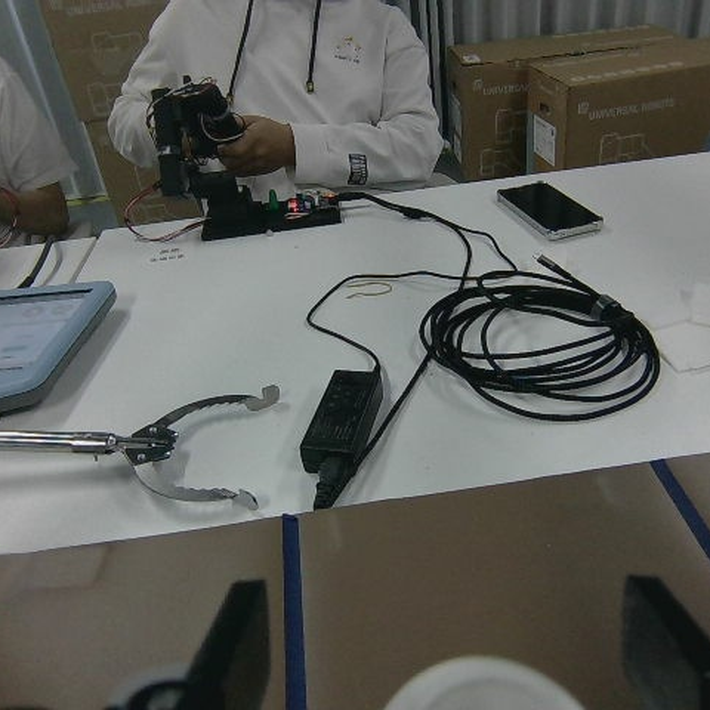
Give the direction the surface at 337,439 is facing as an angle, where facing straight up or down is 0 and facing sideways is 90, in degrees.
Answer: Roughly 2°
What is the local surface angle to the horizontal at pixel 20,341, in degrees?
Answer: Roughly 2°
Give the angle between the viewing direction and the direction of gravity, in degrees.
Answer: Roughly 55°
